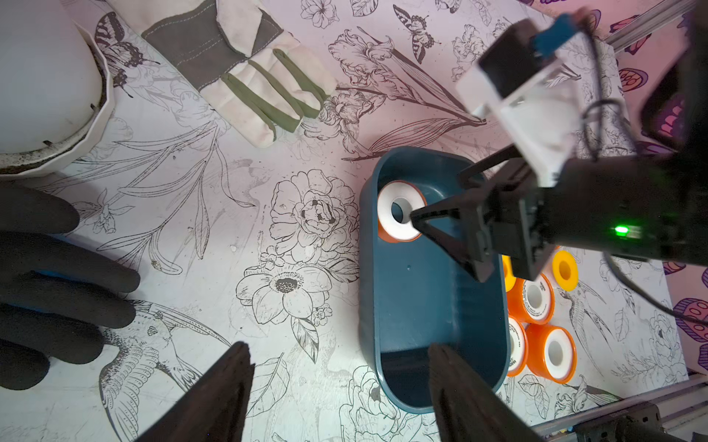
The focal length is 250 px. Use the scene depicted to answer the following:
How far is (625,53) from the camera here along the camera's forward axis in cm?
62.5

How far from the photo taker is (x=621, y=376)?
0.422m

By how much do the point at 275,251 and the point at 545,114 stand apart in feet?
0.830

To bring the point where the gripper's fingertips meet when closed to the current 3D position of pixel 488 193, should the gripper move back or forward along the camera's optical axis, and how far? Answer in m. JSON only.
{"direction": "forward", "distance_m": 0.077}

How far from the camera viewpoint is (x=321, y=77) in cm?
31.2

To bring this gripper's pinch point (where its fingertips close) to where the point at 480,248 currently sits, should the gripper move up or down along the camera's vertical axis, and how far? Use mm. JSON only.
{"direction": "up", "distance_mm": 30}

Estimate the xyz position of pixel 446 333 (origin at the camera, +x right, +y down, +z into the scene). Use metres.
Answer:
(0.136, 0.142, 0.324)

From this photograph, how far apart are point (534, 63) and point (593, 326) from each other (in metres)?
0.492

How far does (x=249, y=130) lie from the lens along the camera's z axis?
0.281m

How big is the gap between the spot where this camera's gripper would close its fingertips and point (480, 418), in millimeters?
47

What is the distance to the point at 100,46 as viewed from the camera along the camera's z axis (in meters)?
0.253

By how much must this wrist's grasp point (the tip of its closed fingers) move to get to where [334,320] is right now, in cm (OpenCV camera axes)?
(-1.0, 5.9, 18.6)

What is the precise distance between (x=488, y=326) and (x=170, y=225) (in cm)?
36.6

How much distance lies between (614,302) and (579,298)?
0.092 m

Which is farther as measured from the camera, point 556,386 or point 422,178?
point 556,386

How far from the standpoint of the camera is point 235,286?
0.256 m

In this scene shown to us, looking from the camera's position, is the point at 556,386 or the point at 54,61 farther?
the point at 556,386

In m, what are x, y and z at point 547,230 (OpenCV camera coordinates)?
(0.134, 0.008, 0.163)

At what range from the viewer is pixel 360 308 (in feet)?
0.924

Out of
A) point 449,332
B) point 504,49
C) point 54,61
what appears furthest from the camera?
point 449,332

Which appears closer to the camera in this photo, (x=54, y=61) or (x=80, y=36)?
(x=54, y=61)

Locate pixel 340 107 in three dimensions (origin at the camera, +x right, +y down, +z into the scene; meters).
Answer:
(-0.003, -0.137, 0.332)

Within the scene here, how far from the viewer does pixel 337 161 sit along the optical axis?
12.51 inches

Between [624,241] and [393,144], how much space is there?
0.839ft

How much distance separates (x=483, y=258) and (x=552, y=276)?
31.9 cm

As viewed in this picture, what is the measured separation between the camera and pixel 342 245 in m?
0.301

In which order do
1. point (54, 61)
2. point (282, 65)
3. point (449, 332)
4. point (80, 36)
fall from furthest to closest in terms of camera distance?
point (449, 332)
point (282, 65)
point (80, 36)
point (54, 61)
